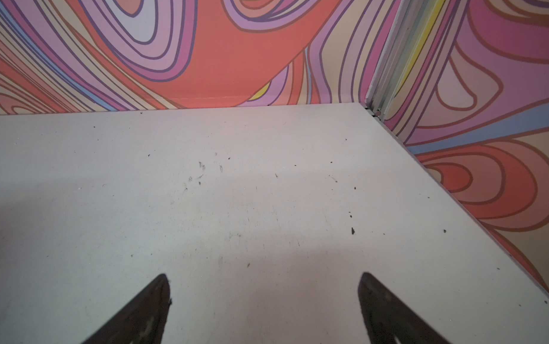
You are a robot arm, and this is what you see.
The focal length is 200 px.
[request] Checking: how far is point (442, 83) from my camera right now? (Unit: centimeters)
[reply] roughly 33 centimeters
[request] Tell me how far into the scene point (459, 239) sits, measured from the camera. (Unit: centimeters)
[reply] roughly 21 centimeters
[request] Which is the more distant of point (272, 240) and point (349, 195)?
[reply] point (349, 195)
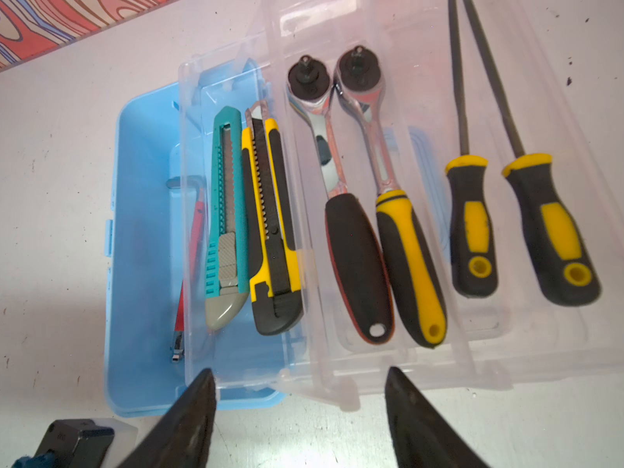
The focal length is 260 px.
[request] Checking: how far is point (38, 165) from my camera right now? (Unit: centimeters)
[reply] roughly 37 centimeters
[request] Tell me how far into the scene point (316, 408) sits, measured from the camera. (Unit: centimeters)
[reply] roughly 23 centimeters
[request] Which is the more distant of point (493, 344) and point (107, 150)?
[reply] point (107, 150)
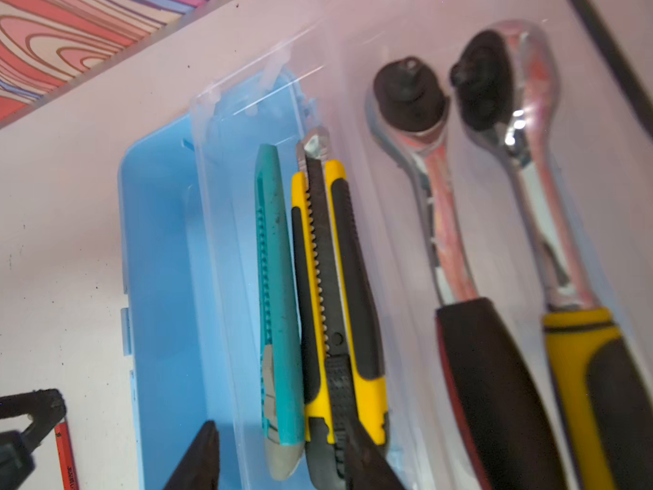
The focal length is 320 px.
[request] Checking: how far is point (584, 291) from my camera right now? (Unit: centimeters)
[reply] roughly 10 centimeters
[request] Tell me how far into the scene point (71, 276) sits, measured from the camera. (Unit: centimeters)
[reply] roughly 33 centimeters
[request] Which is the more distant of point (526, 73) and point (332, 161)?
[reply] point (332, 161)
